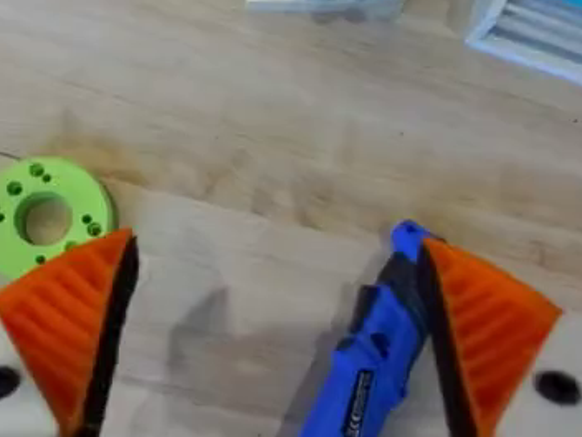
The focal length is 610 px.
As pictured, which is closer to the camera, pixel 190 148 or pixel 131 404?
pixel 131 404

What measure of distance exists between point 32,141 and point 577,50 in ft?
1.39

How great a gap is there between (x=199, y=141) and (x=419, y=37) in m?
0.20

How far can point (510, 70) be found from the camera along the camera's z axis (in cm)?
50.6

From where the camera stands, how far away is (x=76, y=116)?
443mm

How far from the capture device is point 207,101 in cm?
46.1

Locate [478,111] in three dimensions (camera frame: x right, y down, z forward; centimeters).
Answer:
(14.9, -8.5, 49.3)

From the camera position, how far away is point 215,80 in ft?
1.53

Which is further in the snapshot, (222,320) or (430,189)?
(430,189)

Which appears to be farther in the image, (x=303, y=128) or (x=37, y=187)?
(x=303, y=128)

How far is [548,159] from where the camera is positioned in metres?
0.49

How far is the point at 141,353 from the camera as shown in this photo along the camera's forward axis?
0.41m

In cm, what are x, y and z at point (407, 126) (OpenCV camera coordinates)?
(9.1, -7.2, 48.1)

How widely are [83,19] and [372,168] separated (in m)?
0.25

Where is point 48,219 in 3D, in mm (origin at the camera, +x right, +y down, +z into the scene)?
(-170, 1, 416)

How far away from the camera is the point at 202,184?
445 millimetres

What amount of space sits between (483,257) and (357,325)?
122 millimetres

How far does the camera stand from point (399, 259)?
0.43 m

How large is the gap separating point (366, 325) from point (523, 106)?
233mm

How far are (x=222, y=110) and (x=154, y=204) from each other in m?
0.09

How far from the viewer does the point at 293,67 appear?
0.48 m
